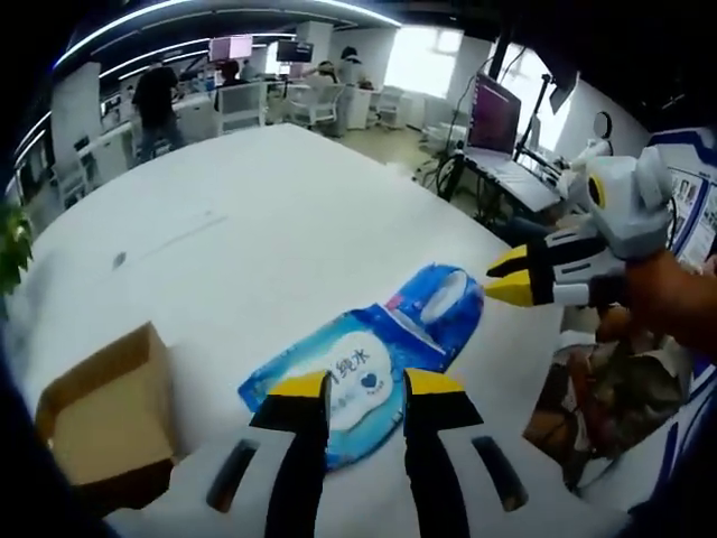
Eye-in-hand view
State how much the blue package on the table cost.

The photo can't show its price.

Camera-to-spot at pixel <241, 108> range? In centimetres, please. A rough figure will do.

164 cm

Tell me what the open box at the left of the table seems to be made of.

It seems to be made of brown cardboard.

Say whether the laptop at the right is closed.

No, it's open.

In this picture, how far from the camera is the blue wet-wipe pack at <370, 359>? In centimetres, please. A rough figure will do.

21 cm

